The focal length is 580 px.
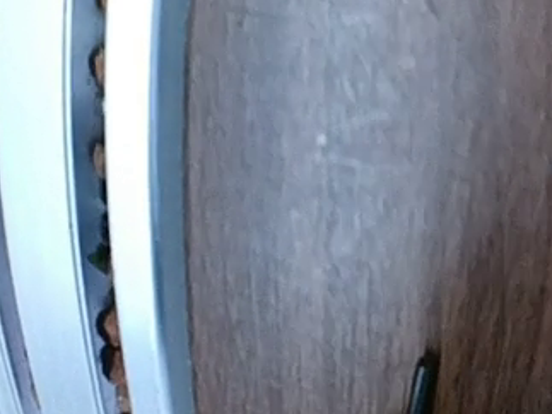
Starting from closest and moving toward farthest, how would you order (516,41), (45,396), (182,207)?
(516,41) < (182,207) < (45,396)

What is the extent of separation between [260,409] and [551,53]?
3.02 inches

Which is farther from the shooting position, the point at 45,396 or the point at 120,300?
the point at 45,396

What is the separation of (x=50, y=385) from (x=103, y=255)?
4.4 cm

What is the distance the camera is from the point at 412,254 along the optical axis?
7.9cm

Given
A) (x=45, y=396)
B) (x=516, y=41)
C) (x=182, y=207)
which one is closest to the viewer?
(x=516, y=41)

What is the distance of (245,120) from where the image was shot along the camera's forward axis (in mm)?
83

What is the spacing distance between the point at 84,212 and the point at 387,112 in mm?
59

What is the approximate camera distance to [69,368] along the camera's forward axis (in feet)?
0.392

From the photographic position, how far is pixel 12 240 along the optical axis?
0.113 m

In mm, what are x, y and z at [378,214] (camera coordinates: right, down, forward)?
(14, 1, 79)

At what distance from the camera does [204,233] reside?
0.093 m

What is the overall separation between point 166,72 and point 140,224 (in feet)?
0.086

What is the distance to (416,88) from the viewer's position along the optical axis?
71mm

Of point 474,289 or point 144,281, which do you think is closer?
point 474,289

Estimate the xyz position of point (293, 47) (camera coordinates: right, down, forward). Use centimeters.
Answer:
(0.2, -2.1, 7.6)

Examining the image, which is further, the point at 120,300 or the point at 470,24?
the point at 120,300

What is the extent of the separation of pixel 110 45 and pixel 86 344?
2.39 inches

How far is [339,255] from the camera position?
3.31 inches

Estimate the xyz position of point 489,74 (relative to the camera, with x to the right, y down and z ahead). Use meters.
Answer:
(0.026, -0.016, 0.067)

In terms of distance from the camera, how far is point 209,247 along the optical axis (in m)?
0.093

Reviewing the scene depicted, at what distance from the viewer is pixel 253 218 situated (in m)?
0.088

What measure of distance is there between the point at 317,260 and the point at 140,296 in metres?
0.036
